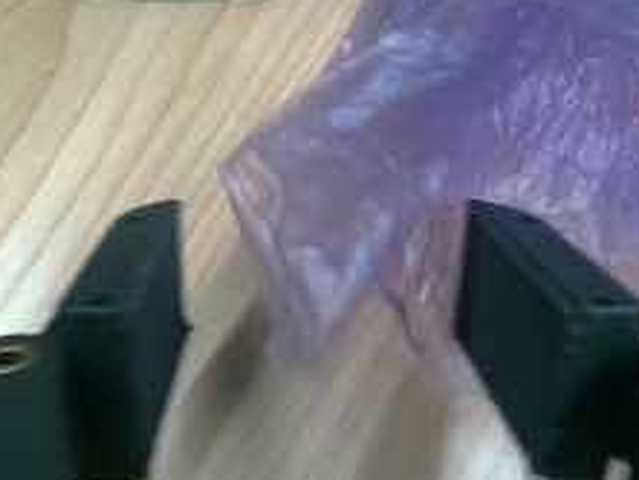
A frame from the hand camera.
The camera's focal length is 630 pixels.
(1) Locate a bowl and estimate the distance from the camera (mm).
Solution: Bowl not visible
(2) Point to the bag, then give the depth in mm.
Solution: (602,82), 147mm
